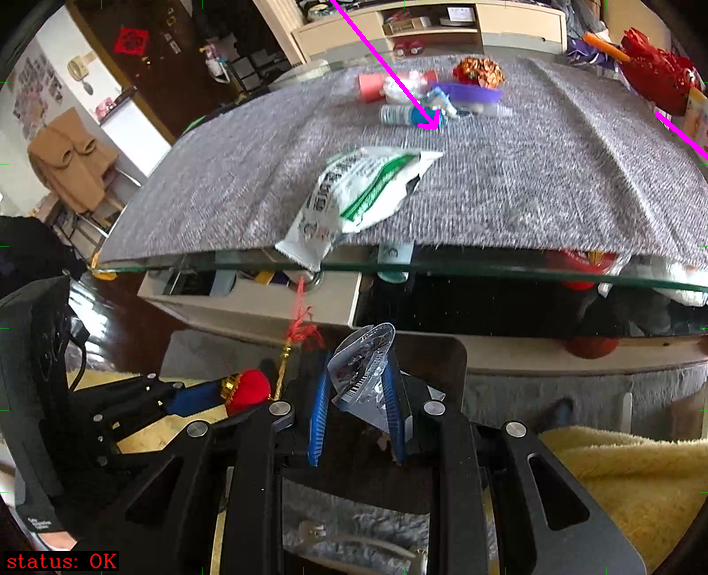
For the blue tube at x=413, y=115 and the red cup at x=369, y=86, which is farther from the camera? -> the red cup
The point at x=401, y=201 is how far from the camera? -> 17.2 cm
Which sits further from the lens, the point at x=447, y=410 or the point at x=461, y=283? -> the point at x=461, y=283
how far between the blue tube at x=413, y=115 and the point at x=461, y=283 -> 20.4 cm
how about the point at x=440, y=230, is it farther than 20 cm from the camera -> no
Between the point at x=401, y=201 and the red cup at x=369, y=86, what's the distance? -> 18.2 cm
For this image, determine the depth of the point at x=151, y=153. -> 126.3 cm
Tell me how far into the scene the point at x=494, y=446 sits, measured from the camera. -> 6.6 cm
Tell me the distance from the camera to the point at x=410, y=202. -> 17.0 cm
